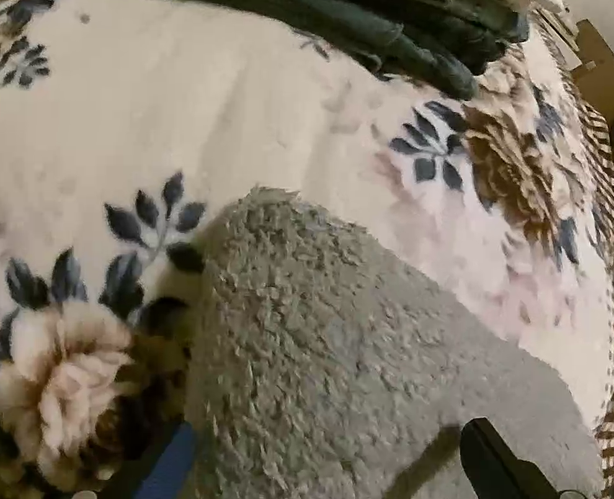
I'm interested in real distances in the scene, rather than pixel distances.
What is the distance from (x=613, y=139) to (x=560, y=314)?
5.943 ft

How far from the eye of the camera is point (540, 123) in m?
0.381

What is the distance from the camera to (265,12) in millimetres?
243

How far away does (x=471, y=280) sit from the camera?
0.245m

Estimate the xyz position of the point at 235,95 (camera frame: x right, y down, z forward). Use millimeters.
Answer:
(-42, -92, 210)

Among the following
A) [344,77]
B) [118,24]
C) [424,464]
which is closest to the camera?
[424,464]

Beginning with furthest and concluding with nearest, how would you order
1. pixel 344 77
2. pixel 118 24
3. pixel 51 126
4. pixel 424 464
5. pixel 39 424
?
1. pixel 344 77
2. pixel 118 24
3. pixel 51 126
4. pixel 39 424
5. pixel 424 464

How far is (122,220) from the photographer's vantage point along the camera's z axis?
168mm

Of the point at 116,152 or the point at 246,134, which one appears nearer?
the point at 116,152

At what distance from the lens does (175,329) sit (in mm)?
177

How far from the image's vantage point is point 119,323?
0.165 metres

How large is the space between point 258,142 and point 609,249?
0.471 metres

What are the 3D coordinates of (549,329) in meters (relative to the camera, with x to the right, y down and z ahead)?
(0.211, 0.062, 0.275)

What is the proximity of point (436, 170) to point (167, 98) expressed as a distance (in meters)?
0.186

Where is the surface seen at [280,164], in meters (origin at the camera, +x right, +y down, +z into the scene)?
(-0.015, -0.048, 0.208)

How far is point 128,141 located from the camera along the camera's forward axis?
17.5 centimetres

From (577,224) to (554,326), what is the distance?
0.505ft

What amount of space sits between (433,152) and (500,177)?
81 mm

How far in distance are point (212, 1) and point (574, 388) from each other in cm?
45.6

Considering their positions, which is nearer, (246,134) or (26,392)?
(26,392)

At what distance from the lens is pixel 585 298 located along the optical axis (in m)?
0.322

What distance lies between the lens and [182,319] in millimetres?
178

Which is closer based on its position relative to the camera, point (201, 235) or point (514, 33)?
point (201, 235)
